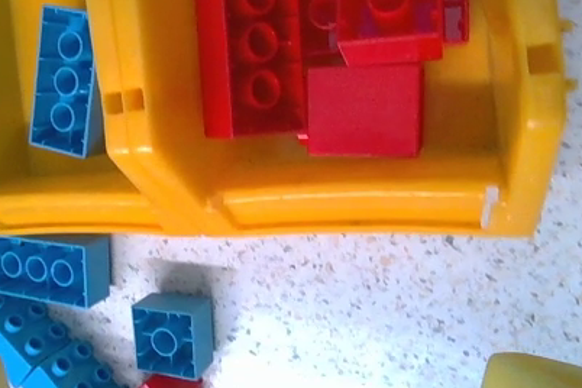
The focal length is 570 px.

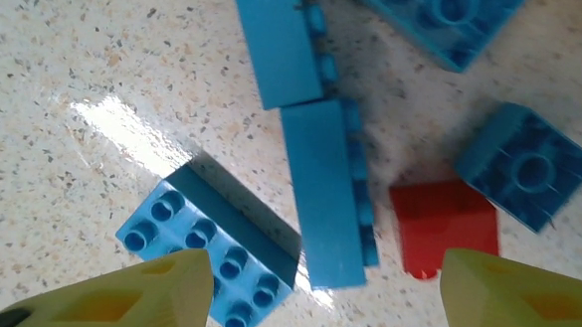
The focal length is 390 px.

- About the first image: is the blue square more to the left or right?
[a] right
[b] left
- [b]
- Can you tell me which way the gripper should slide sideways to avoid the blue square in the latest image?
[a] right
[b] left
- [b]
